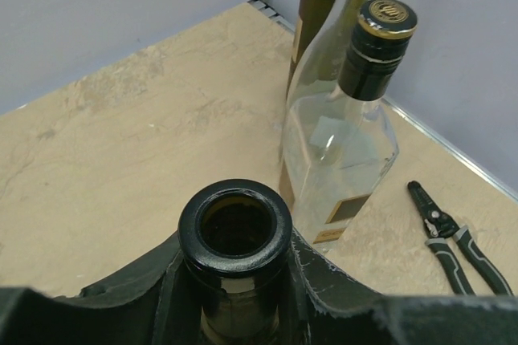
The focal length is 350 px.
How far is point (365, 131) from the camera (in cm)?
21.4
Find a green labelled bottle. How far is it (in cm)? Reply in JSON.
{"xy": [313, 5], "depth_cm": 35.5}
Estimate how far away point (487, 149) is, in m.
0.483
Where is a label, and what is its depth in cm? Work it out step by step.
Pixel: (329, 235)
Edge pixels: (315, 237), (342, 233)
Span in the image = sqrt((342 - 315)**2 + (237 - 233)**2) = 27 px
Actual span ~ 2.7 cm
Depth = focal length * actual span / span in the image = 350 * 2.7 / 27 = 35.0 cm
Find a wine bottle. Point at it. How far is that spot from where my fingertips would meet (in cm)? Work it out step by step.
Where the fingertips would meet: pixel (242, 222), depth ~ 14.8 cm
Wine bottle: pixel (341, 151), depth ~ 22.0 cm
Forward = object depth - fingertip depth = 22.0 - 14.8 = 7.2 cm
Right of the fingertips ~ 5.9 cm
Down from the fingertips ~ -3.3 cm
Distance = sqrt(forward**2 + right**2 + down**2) = sqrt(7.2**2 + 5.9**2 + (-3.3)**2) = 9.9 cm
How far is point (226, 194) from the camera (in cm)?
9.5
